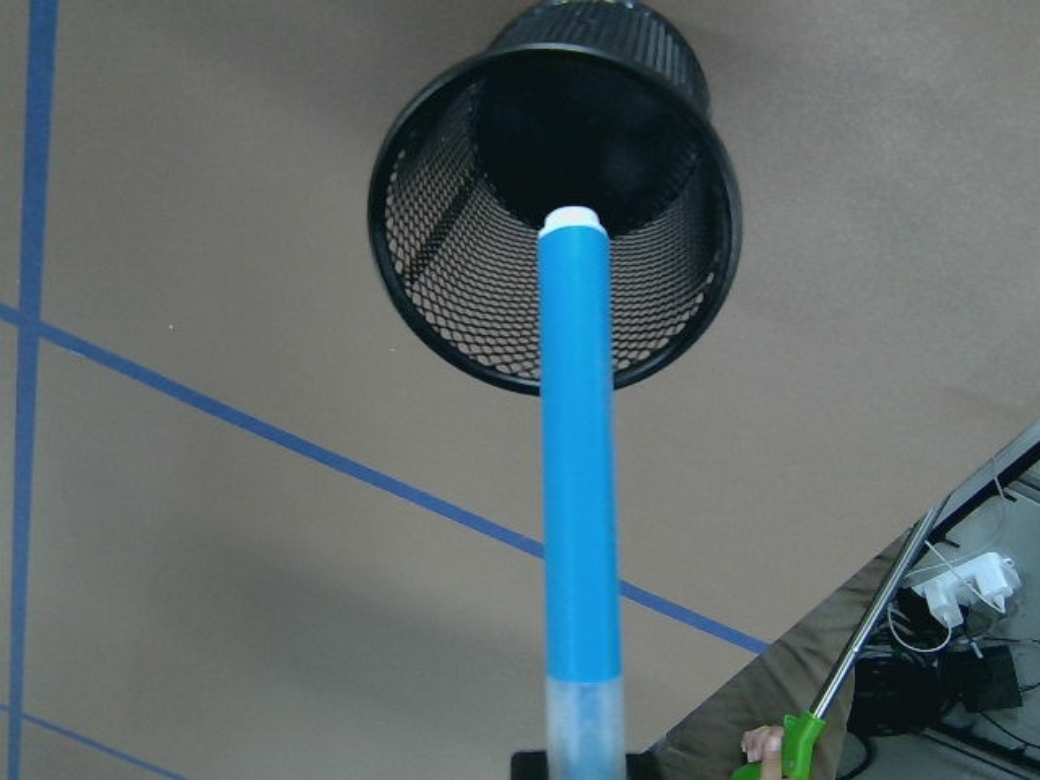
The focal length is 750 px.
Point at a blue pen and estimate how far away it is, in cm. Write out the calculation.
Location: (580, 489)
Endpoints: (543, 494), (614, 492)
Size in pixels = sqrt((614 - 543)^2 + (494 - 492)^2) = 71 px
Physical size: about 1.3 cm
Distance from the camera = focal length * physical size / size in pixels = 750 * 1.3 / 71 = 13.7 cm
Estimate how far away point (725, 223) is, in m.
0.19
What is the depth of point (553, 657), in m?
0.14
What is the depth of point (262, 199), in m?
0.29
